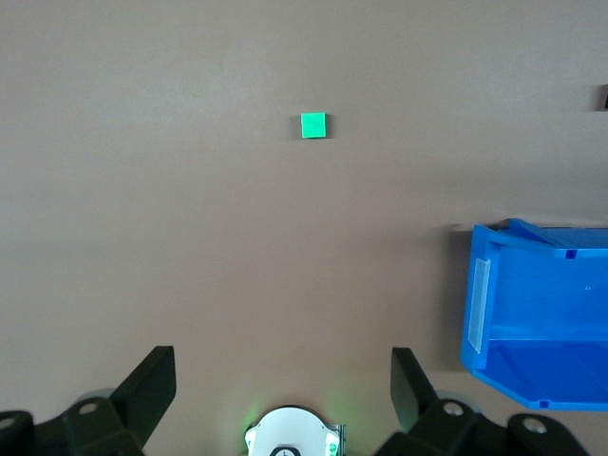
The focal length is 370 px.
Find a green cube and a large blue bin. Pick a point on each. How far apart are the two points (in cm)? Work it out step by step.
Green cube: pixel (312, 124), depth: about 54.9 cm
Large blue bin: pixel (531, 238), depth: about 51.7 cm
Gap across the image: about 35.4 cm
Depth gap = 54.9 - 51.7 = 3.2 cm
Straight-line distance = sqrt(gap across the image^2 + depth gap^2) = sqrt(35.4^2 + 3.2^2) = 35.5 cm
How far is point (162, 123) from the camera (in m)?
0.594
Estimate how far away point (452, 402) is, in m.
0.108
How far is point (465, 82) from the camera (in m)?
0.544
